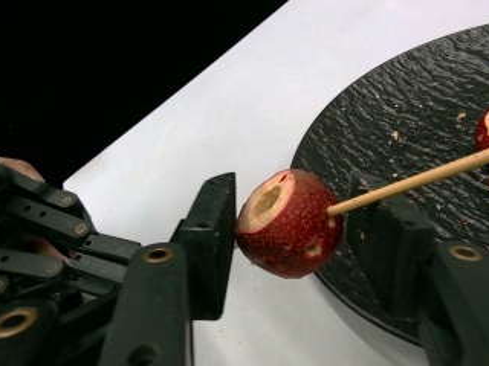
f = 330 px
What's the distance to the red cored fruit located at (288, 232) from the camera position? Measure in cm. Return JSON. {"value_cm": 9}
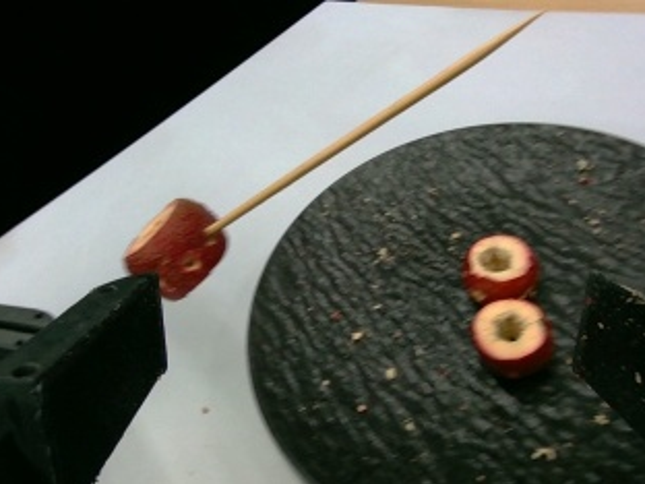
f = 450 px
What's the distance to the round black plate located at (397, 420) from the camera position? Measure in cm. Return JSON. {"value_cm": 17}
